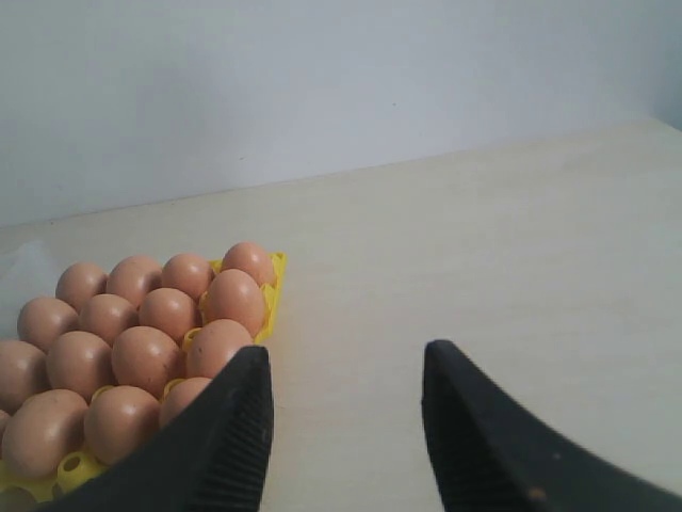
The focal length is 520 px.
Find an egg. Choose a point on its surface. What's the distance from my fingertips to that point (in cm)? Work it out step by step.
Where the fingertips would meet: at (345, 384), depth ≈ 12.0 cm
Egg: at (44, 431), depth ≈ 29.7 cm
Forward = object depth - fingertip depth = 29.7 - 12.0 = 17.7 cm
Right of the fingertips ≈ -16.7 cm
Down from the fingertips ≈ 7.5 cm
Total distance = √(forward² + right² + down²) = √(17.7² + (-16.7)² + 7.5²) = 25.5 cm
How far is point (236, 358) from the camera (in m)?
0.11
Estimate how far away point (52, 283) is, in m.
0.52
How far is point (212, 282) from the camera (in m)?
0.38
